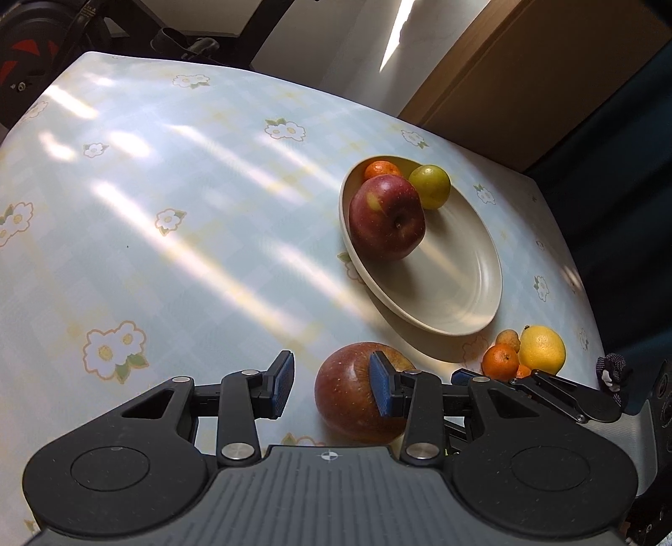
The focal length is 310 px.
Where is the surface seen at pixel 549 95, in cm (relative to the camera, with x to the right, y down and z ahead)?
(38.3, -32.8, 37.3)

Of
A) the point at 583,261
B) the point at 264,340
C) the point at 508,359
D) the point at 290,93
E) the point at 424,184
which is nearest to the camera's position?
the point at 264,340

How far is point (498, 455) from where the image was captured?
0.176 feet

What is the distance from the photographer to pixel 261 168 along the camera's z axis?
0.260 metres

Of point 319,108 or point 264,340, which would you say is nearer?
point 264,340

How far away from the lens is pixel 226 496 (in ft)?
0.151

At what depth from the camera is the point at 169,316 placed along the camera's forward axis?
0.590 ft

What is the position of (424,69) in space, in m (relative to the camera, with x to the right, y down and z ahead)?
(0.165, -0.378, 0.441)

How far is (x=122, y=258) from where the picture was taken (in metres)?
0.179

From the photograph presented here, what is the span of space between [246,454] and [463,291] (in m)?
0.285

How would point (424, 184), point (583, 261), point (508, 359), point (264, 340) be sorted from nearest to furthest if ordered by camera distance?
point (264, 340)
point (508, 359)
point (424, 184)
point (583, 261)

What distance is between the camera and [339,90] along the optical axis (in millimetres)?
779

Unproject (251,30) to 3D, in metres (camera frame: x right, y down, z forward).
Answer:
(-0.169, -0.541, 0.492)

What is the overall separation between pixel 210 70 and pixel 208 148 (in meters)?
0.155

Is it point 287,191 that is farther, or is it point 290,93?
point 290,93

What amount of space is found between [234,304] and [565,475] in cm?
19.8

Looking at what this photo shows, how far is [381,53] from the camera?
57.3cm

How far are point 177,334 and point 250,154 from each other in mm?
173

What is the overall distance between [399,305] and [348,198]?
0.098 meters

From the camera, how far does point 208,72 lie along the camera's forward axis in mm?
296

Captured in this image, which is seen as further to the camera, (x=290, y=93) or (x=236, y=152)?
(x=290, y=93)

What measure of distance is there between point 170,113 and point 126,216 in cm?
13.0

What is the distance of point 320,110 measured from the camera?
13.31 inches
